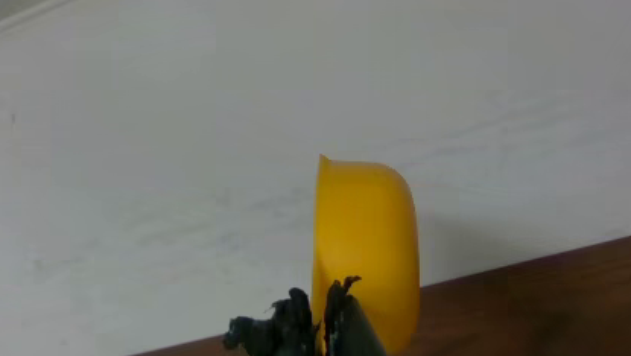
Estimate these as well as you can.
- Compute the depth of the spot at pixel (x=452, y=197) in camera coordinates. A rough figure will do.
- Roughly 43cm
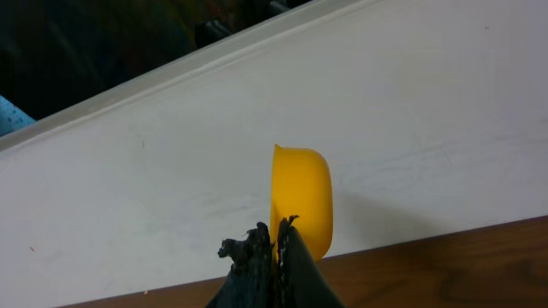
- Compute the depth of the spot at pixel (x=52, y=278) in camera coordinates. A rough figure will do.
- Roughly 58cm
